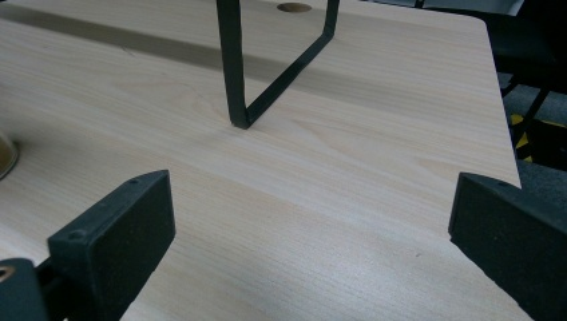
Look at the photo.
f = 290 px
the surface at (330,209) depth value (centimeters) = 10
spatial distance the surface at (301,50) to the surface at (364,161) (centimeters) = 12
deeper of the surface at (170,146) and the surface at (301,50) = surface at (301,50)
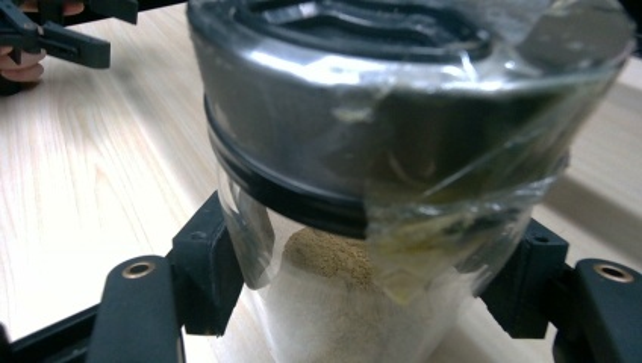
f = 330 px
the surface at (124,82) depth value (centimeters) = 36
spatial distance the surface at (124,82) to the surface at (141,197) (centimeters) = 19
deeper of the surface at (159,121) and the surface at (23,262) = surface at (159,121)
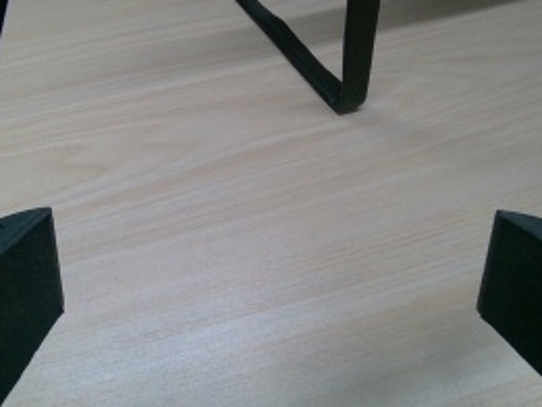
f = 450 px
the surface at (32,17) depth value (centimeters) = 30
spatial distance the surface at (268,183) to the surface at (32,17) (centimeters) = 24
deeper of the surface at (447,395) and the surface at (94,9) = surface at (94,9)
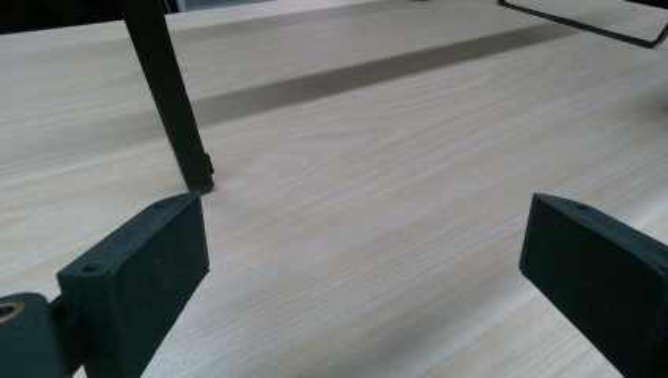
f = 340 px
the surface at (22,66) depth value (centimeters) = 27
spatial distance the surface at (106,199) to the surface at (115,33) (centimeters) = 25
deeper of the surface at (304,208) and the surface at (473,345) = surface at (304,208)
